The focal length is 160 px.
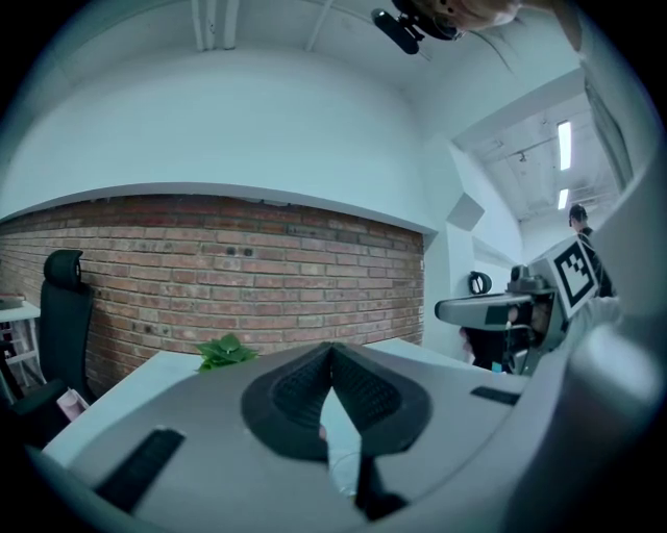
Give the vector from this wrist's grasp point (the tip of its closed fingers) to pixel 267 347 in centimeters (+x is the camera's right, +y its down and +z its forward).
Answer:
(-28.8, 28.8, 48.2)

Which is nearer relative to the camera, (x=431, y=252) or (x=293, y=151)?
(x=293, y=151)

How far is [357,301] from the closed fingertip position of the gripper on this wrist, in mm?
686

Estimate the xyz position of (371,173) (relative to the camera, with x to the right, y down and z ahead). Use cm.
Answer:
(19.0, -47.1, 71.4)

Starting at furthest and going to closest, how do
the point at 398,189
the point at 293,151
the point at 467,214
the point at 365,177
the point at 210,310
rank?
the point at 467,214 → the point at 398,189 → the point at 365,177 → the point at 293,151 → the point at 210,310

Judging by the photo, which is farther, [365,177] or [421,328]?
[421,328]

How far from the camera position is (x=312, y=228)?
2.351 ft

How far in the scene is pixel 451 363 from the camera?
48.5cm

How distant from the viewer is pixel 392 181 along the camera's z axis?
766 millimetres

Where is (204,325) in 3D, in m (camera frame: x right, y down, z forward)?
(-0.515, 0.236, 0.504)

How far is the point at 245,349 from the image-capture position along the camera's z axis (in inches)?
14.37

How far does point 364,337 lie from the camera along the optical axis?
2.530 feet

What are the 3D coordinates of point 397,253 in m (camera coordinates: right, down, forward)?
(0.385, -0.079, 0.908)

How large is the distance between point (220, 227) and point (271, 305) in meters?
0.392

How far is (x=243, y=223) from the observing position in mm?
600

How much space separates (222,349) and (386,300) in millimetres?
777

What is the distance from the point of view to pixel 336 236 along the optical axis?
0.761 meters

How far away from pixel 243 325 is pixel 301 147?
2.605 feet

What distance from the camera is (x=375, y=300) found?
81.7cm

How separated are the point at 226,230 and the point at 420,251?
112.2 centimetres

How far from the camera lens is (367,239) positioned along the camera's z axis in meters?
0.831

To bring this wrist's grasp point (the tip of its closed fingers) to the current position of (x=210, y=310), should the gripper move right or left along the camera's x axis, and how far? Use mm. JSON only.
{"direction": "left", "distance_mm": 500}

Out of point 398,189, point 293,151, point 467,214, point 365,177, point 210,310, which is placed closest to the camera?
point 210,310

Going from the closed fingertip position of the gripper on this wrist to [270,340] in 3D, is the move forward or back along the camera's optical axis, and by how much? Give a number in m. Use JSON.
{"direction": "forward", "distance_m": 0.490}

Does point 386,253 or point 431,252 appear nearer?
point 386,253

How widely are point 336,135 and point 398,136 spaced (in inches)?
20.86

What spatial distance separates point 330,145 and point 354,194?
0.278m
